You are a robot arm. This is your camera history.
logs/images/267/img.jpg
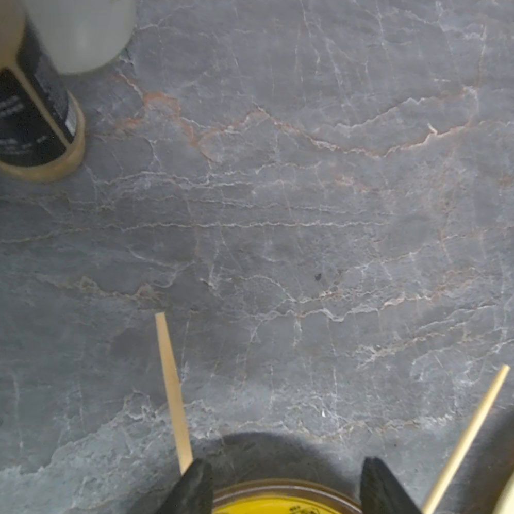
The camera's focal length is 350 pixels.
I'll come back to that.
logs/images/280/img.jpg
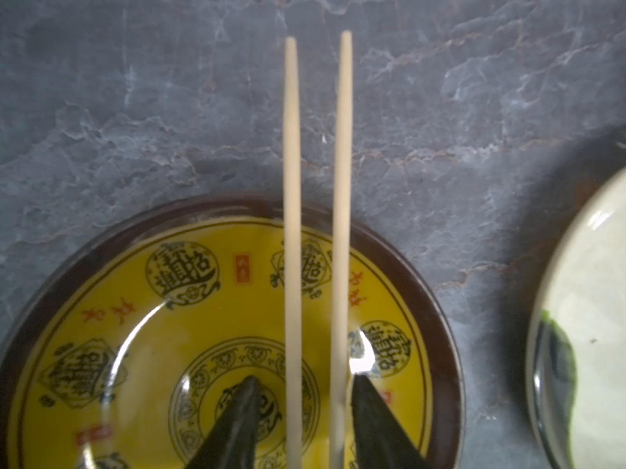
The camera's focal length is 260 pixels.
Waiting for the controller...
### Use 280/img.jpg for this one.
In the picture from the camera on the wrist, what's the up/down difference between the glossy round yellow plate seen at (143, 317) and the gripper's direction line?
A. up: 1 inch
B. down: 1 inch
A. up: 1 inch

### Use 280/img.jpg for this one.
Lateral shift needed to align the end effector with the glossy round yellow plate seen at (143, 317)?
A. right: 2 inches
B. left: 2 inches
B. left: 2 inches

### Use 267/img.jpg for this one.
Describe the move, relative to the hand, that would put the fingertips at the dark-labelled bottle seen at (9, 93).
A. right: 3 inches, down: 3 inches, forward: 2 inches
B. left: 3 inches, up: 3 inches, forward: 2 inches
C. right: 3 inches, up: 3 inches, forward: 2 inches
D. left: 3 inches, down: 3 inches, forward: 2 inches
B. left: 3 inches, up: 3 inches, forward: 2 inches

